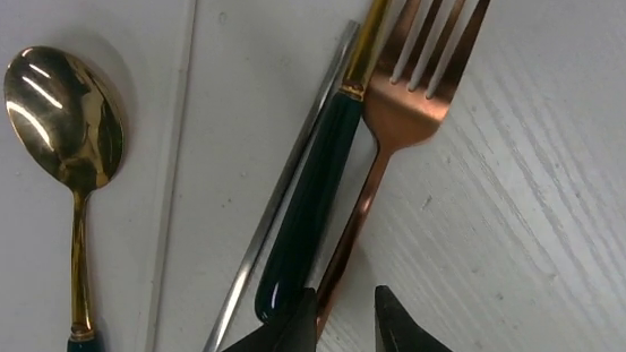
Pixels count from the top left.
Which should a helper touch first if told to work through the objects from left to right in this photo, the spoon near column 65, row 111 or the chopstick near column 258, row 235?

The spoon.

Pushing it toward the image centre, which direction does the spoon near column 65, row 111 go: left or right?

Right.

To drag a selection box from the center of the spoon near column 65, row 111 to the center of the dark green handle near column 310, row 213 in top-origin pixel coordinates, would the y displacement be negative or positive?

Positive.

